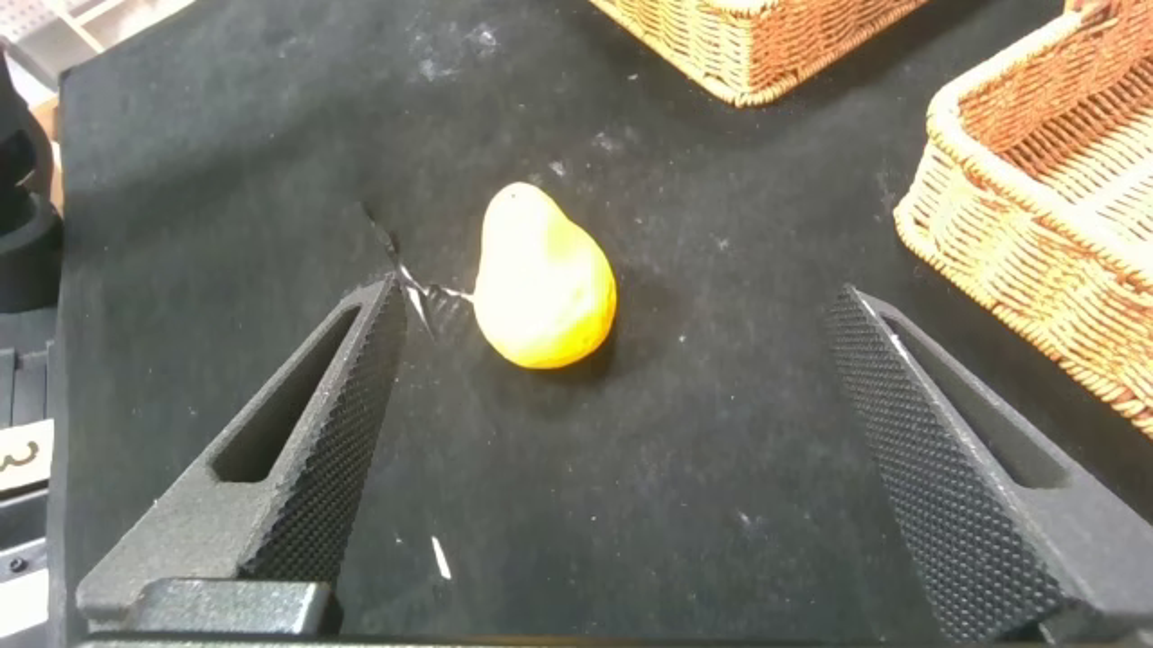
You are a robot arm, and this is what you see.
the yellow pear width, estimated: 7.3 centimeters
